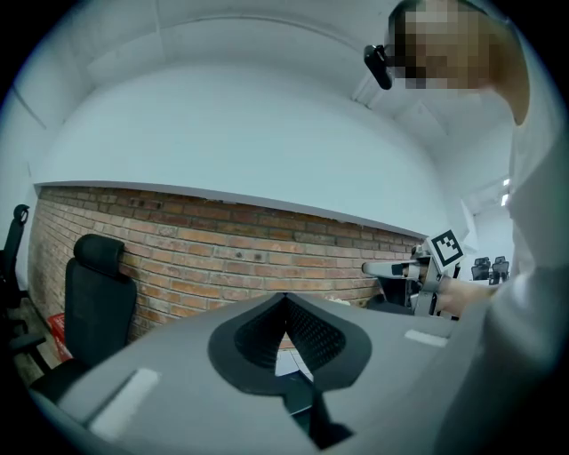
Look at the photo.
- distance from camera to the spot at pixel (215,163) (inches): 19.2
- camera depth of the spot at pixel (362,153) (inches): 29.2
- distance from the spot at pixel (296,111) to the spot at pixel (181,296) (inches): 45.9
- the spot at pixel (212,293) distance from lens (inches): 19.7
